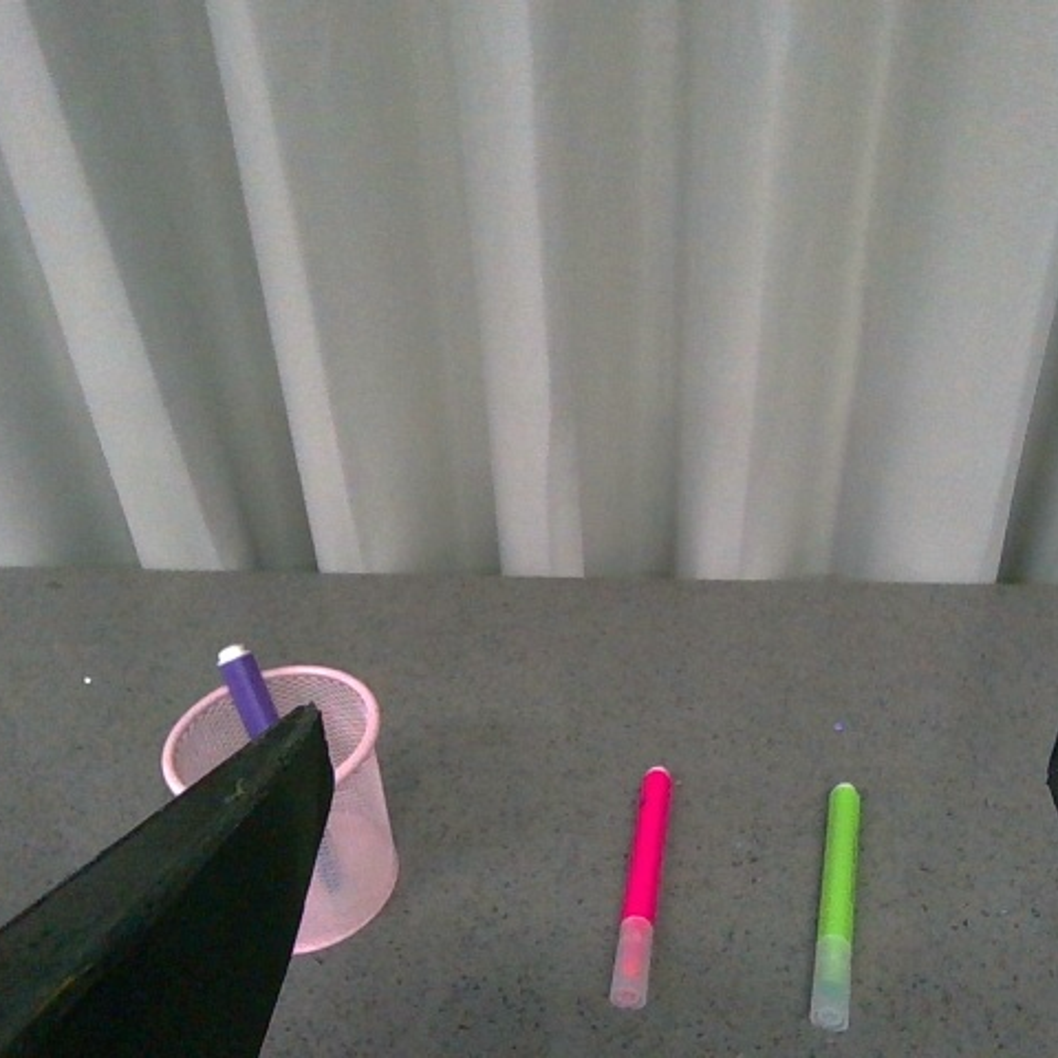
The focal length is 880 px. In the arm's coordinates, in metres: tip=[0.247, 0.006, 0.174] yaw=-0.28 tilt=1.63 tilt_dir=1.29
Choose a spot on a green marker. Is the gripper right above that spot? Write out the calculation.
Green marker: pixel (840, 836)
Where the gripper would land: below the image
Gap right in the image ≈ 0.099 m
Gap up in the image ≈ 0.237 m
Image right, in the arm's axes = (cos(yaw), sin(yaw)) = (cos(-0.28), sin(-0.28)) = (0.961, -0.276)
Image up, in the arm's axes = (-sin(yaw), cos(yaw)) = (0.276, 0.961)
Move = gap right * image right + gap up * image up = 0.099 * (0.961, -0.276) + 0.237 * (0.276, 0.961) = (0.161, 0.200) m
Goal = tip + move = (0.247, 0.006) + (0.161, 0.200) = (0.408, 0.206) m
Length of the move = sqrt(0.161^2 + 0.200^2) = 0.257 m
Lined up (within 0.02 m)? 0.257 >= 0.02, so no
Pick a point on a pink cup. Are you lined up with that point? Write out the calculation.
Pink cup: pixel (355, 865)
Where the gripper would land: below the image
Gap right in the image ≈ -0.120 m
Gap up in the image ≈ 0.189 m
Image right, in the arm's axes = (cos(yaw), sin(yaw)) = (cos(-0.28), sin(-0.28)) = (0.961, -0.276)
Image up, in the arm's axes = (-sin(yaw), cos(yaw)) = (0.276, 0.961)
Move = gap right * image right + gap up * image up = -0.120 * (0.961, -0.276) + 0.189 * (0.276, 0.961) = (-0.063, 0.215) m
Goal = tip + move = (0.247, 0.006) + (-0.063, 0.215) = (0.184, 0.221) m
Length of the move = sqrt((-0.063)^2 + 0.215^2) = 0.224 m
Lined up (within 0.02 m)? 0.224 >= 0.02, so no
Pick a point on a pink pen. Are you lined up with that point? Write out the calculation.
Pink pen: pixel (655, 794)
Where the gripper would land: below the image
Gap right in the image ≈ 0.011 m
Gap up in the image ≈ 0.262 m
Image right, in the arm's axes = (cos(yaw), sin(yaw)) = (cos(-0.28), sin(-0.28)) = (0.961, -0.276)
Image up, in the arm's axes = (-sin(yaw), cos(yaw)) = (0.276, 0.961)
Move = gap right * image right + gap up * image up = 0.011 * (0.961, -0.276) + 0.262 * (0.276, 0.961) = (0.083, 0.249) m
Goal = tip + move = (0.247, 0.006) + (0.083, 0.249) = (0.330, 0.255) m
Length of the move = sqrt(0.083^2 + 0.249^2) = 0.262 m
Lined up (within 0.02 m)? 0.262 >= 0.02, so no
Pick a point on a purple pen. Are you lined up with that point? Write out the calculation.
Purple pen: pixel (239, 666)
Where the gripper would land: below the image
Gap right in the image ≈ -0.164 m
Gap up in the image ≈ 0.221 m
Image right, in the arm's axes = (cos(yaw), sin(yaw)) = (cos(-0.28), sin(-0.28)) = (0.961, -0.276)
Image up, in the arm's axes = (-sin(yaw), cos(yaw)) = (0.276, 0.961)
Move = gap right * image right + gap up * image up = -0.164 * (0.961, -0.276) + 0.221 * (0.276, 0.961) = (-0.097, 0.258) m
Goal = tip + move = (0.247, 0.006) + (-0.097, 0.258) = (0.150, 0.264) m
Length of the move = sqrt((-0.097)^2 + 0.258^2) = 0.276 m
Lined up (within 0.02 m)? 0.276 >= 0.02, so no
